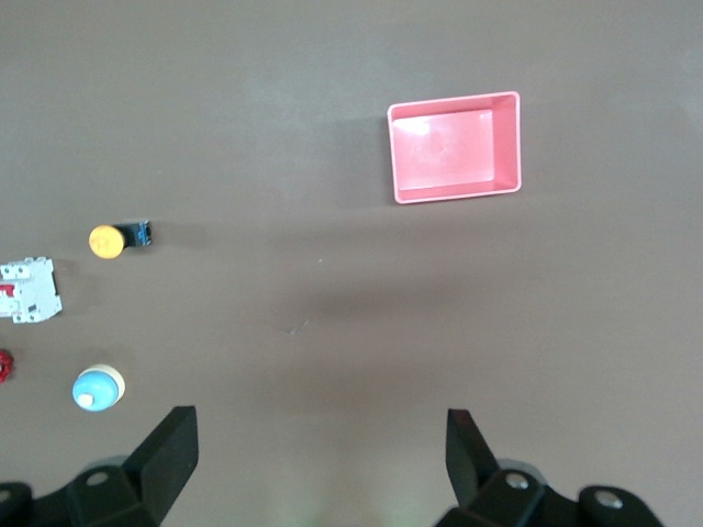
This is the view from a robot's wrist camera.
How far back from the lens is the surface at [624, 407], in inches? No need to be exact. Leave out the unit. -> 25
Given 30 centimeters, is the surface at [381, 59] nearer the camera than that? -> No.
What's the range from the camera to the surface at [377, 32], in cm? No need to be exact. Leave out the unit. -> 51
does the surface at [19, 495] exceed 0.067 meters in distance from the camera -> Yes.
